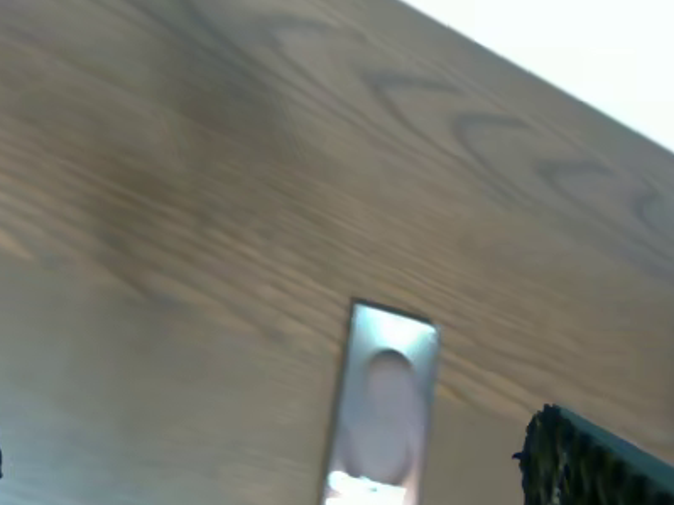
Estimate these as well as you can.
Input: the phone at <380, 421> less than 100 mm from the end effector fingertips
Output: No.
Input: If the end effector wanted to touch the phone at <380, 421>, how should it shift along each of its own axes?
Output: Right 88 mm / down 225 mm / forward 237 mm.
